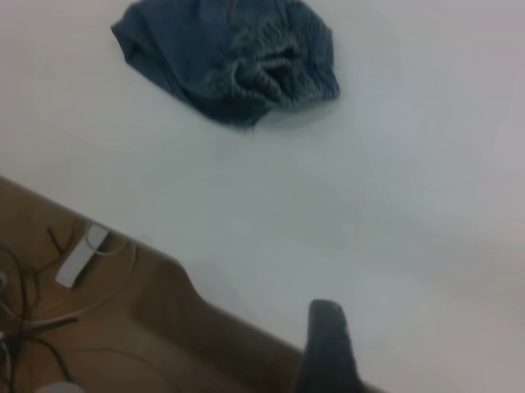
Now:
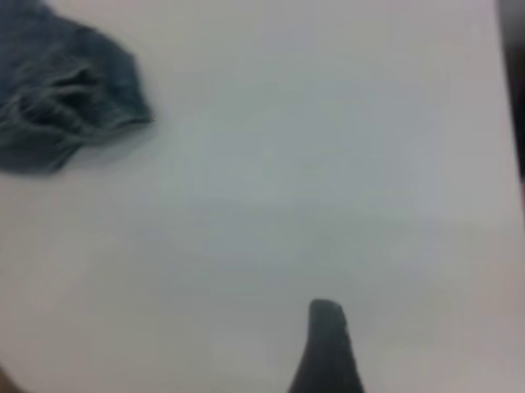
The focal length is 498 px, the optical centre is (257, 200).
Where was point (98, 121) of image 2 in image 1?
[294, 94]
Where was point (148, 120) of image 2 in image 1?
[335, 97]
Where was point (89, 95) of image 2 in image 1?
[291, 68]
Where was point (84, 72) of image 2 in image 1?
[292, 48]
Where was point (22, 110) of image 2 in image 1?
[238, 75]
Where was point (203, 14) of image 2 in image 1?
out of view
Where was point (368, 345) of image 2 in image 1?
[493, 345]
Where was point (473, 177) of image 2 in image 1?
out of view
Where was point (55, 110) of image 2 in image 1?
[265, 81]
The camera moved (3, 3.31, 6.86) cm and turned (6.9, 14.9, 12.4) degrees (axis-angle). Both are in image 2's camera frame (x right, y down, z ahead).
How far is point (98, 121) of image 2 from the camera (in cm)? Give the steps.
Same point in image 1: (294, 94)
Lens distortion: small
Corrected for the turn = (294, 94) rotated by (-6.9, -14.9, -12.4) degrees = (147, 162)
Shift in x = 147 - 98 = 49 px
Pixels from centre = 147 - 257 = -110 px
Depth = (focal length * move right - pixels from centre * move ahead) / shift = (498 * 3 - (-110) * 6.86) / 49 = (1494 - (-754.6)) / 49 = 2248.6 / 49 = 45.9 cm
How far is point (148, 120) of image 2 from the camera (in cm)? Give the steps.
Same point in image 1: (335, 97)
Lens distortion: small
Corrected for the turn = (335, 97) rotated by (-6.9, -14.9, -12.4) degrees = (188, 158)
Shift in x = 188 - 148 = 40 px
Pixels from centre = 188 - 257 = -69 px
Depth = (focal length * move right - pixels from centre * move ahead) / shift = (498 * 3 - (-69) * 6.86) / 40 = (1494 - (-473.34)) / 40 = 1967.34 / 40 = 49.2 cm
